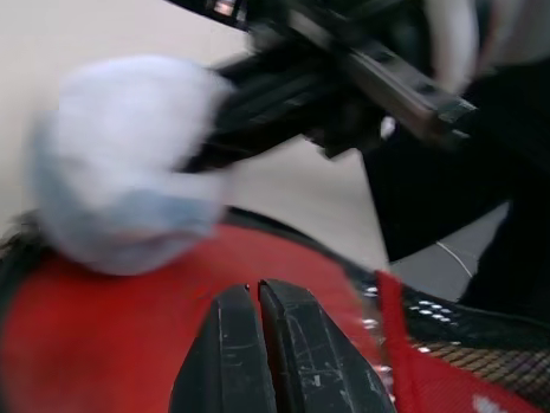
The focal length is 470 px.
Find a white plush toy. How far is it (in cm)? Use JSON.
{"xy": [122, 213], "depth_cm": 13.8}
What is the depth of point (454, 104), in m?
0.128
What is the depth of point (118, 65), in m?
0.149
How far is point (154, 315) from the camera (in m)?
0.176
